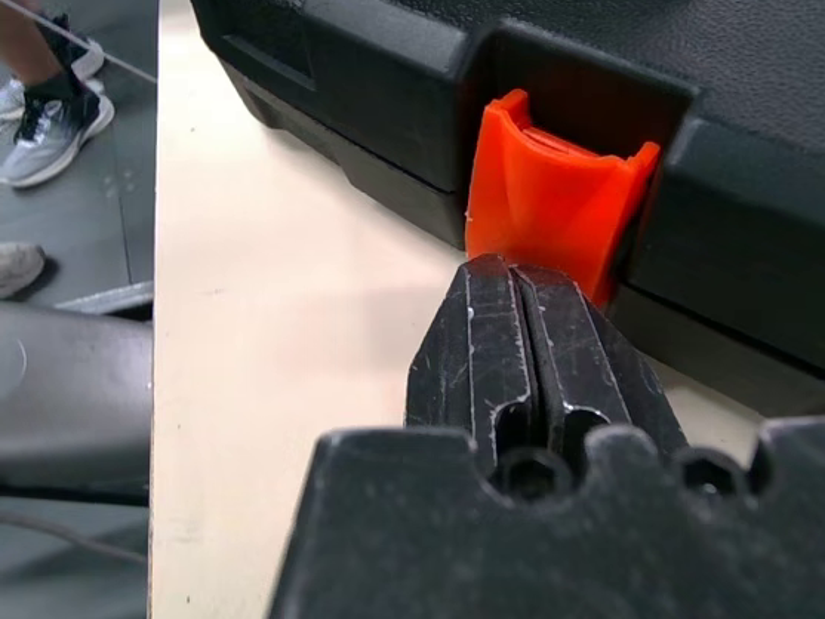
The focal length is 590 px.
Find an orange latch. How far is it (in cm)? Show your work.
Pixel: (557, 197)
Endpoints: (473, 164), (629, 224)
Size in pixels = sqrt((629 - 473)^2 + (224 - 164)^2) = 167 px
Physical size: about 2.9 cm
Depth = focal length * physical size / size in pixels = 590 * 2.9 / 167 = 10.2 cm
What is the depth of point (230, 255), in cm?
15.0
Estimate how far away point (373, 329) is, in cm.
13.3
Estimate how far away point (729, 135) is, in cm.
8.0
